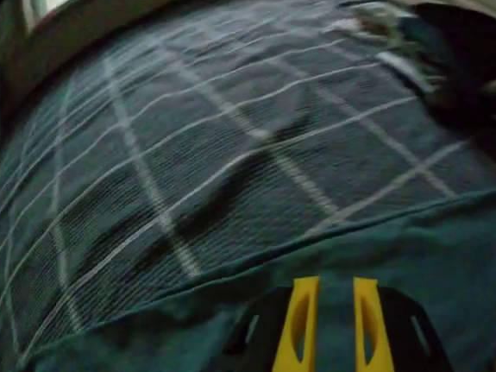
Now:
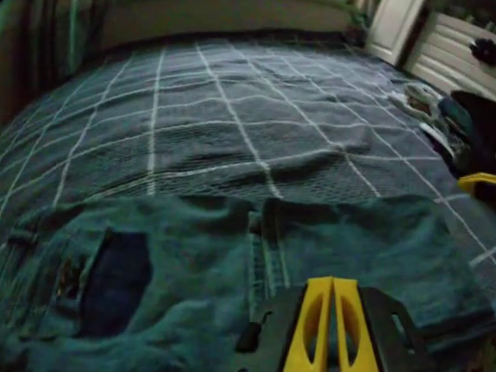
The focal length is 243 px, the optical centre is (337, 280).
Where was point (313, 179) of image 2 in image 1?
[231, 215]
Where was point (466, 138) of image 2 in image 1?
[443, 67]
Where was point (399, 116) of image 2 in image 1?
[351, 51]
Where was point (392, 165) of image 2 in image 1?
[345, 134]
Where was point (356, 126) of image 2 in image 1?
[290, 88]
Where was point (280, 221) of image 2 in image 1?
[195, 321]
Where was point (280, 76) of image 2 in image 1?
[194, 50]
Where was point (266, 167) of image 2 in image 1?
[169, 224]
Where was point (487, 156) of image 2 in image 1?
[476, 89]
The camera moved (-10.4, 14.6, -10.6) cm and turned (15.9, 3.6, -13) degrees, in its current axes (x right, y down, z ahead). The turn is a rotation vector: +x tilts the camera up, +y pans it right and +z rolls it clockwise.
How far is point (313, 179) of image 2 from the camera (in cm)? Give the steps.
Match in image 1: (231, 215)
Lens distortion: too large to triangulate
Estimated depth ~ 41.8 cm
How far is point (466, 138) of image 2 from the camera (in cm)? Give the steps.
Match in image 1: (443, 67)
Lens distortion: too large to triangulate
Estimated depth ~ 58.8 cm
